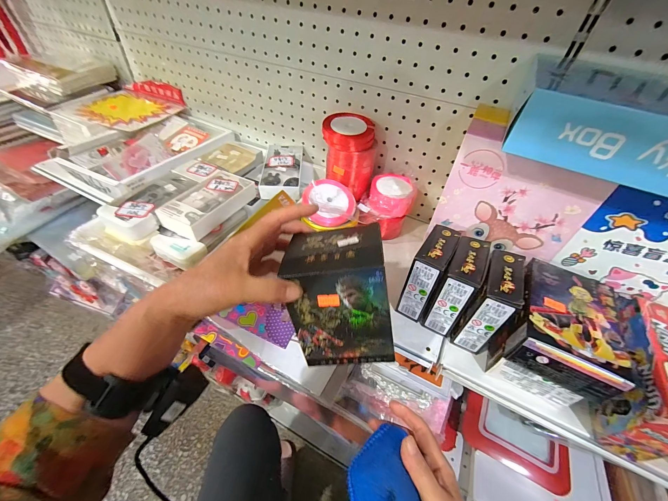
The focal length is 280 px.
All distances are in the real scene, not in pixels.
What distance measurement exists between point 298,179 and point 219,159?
178 millimetres

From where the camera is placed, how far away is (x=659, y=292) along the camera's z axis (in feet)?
1.094

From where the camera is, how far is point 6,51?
79.5 centimetres

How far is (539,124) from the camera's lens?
264mm

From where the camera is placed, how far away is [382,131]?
49.9 cm

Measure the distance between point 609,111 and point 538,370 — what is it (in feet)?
0.813

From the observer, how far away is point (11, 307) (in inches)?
47.79

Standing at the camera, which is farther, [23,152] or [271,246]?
[23,152]

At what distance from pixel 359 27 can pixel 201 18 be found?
0.320 metres

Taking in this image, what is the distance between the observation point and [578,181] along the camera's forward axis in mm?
303

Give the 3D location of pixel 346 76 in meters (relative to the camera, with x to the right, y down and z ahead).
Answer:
(0.020, -0.290, 0.471)

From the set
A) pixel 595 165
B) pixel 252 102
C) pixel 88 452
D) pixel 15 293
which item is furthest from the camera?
pixel 15 293

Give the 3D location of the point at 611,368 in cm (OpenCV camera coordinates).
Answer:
(25.6, 10.9, 26.1)

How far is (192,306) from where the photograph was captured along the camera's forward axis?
246 millimetres

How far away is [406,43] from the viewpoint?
407 mm

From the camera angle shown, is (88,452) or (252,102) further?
(252,102)

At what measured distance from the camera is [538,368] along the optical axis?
11.48 inches

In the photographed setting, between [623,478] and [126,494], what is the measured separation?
1.254 metres

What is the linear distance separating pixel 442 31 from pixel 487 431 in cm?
69.2

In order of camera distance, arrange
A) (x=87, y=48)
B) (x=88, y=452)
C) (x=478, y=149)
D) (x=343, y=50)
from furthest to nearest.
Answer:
(x=87, y=48), (x=343, y=50), (x=478, y=149), (x=88, y=452)

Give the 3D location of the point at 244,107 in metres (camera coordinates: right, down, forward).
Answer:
(-0.194, -0.308, 0.608)

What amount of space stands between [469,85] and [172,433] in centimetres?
123.2

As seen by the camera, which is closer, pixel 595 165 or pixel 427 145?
pixel 595 165
